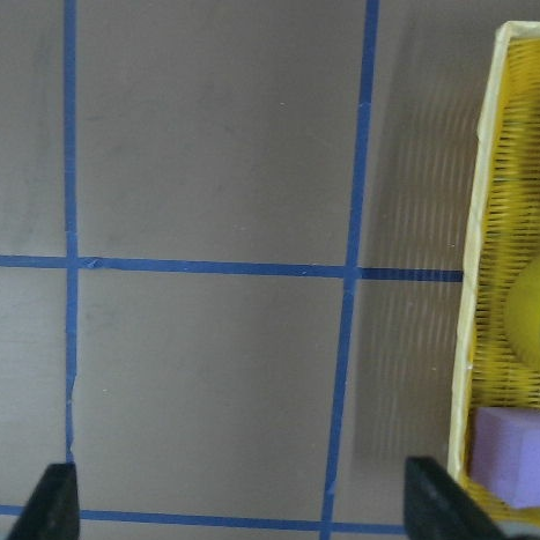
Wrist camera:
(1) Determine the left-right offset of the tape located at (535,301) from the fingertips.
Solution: right by 24.6cm
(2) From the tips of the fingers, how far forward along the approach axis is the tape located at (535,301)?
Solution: around 25.4cm
